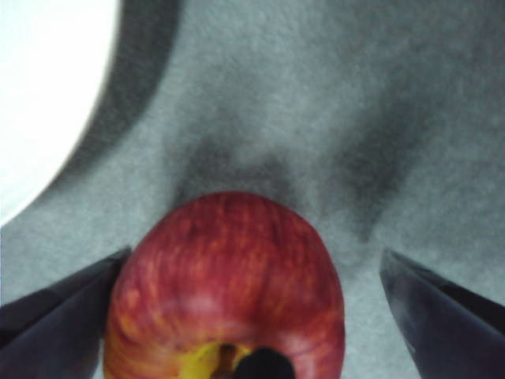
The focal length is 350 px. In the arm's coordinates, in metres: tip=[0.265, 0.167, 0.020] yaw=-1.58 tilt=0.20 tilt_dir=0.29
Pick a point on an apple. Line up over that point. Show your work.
Apple: at (228, 284)
Where the gripper would land: (258, 257)
Offset right in the image ≈ -0.004 m
Offset up in the image ≈ 0.013 m, ignoring height (the point only appears below the landing spot because of the viewpoint)
Image right, in the arm's axes = (cos(yaw), sin(yaw)) = (cos(-1.58), sin(-1.58)) = (-0.009, -1.000)
Image up, in the arm's axes = (-sin(yaw), cos(yaw)) = (1.000, -0.009)
Move = offset right * image right + offset up * image up = -0.004 * (-0.009, -1.000) + 0.013 * (1.000, -0.009) = (0.013, 0.004) m
Target = tip + move = (0.265, 0.167) + (0.013, 0.004) = (0.278, 0.171) m
Length of the move = sqrt(0.013^2 + 0.004^2) = 0.014 m
Lined up before moving (within 0.02 m)? 0.014 < 0.02, so yes
